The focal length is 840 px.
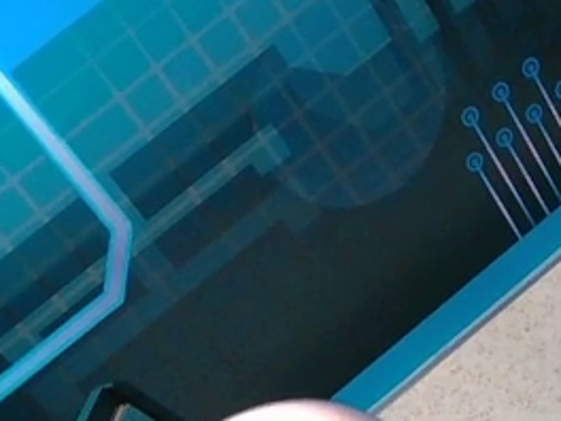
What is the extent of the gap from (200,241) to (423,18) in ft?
0.897

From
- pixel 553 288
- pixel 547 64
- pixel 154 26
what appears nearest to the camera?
pixel 154 26

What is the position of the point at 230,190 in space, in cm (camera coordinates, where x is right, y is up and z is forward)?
(-4.3, 1.7, 71.1)

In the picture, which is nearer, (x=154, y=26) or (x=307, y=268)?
(x=154, y=26)

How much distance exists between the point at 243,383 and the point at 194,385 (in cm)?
4.6

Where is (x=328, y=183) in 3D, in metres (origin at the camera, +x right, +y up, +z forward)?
(0.041, 0.023, 0.740)

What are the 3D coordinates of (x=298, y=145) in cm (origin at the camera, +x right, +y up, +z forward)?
(1.5, 5.6, 72.1)

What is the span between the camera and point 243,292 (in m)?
0.738

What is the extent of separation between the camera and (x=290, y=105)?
71.1 centimetres

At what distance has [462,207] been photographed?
2.597ft

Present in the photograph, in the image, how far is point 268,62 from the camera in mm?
695

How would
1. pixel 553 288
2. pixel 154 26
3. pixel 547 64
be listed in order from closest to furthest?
pixel 154 26 → pixel 553 288 → pixel 547 64

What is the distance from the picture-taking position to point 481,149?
0.783m

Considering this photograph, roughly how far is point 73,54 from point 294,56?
183 millimetres

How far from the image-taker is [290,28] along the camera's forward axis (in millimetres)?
694

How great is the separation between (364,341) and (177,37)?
0.333 meters

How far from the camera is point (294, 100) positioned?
2.332 ft

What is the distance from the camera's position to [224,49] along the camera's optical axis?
0.680m

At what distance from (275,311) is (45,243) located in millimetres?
214

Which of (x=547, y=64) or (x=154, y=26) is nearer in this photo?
(x=154, y=26)

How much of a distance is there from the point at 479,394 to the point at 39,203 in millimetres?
385

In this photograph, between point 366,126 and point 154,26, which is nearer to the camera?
point 154,26

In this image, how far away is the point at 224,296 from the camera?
2.402 feet
